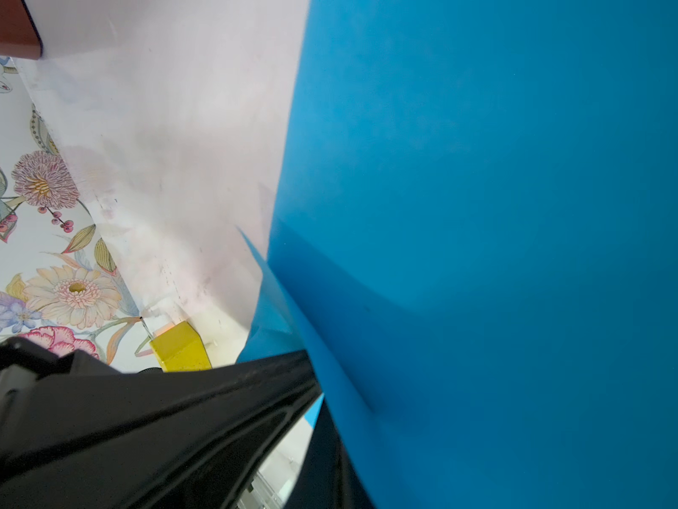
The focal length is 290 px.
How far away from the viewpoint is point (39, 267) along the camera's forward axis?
484 mm

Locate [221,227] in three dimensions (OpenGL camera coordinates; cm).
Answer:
(-4.6, 1.1, -11.2)

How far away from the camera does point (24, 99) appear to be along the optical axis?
17.09 inches

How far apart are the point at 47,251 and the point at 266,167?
63.7cm

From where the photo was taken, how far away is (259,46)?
0.058 m

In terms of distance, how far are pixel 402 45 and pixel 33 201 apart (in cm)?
67.0

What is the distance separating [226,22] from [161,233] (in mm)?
159

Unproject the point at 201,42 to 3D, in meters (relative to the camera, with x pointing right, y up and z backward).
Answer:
(-0.036, 0.051, -0.071)

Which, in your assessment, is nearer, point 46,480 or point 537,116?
point 537,116

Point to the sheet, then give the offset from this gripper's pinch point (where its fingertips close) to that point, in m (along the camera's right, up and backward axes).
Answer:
(514, 221), offset (0.027, 0.050, 0.056)

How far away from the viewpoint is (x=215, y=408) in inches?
3.16

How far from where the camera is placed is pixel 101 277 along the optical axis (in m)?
0.549

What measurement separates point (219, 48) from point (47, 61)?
275 mm

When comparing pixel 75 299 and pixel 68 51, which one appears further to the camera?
pixel 75 299

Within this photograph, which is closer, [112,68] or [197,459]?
[197,459]

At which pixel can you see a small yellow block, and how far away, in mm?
(179, 348), 226 mm

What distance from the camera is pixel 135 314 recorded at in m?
0.604

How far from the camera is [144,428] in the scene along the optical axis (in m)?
0.075

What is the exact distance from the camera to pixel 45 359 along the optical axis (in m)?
0.104
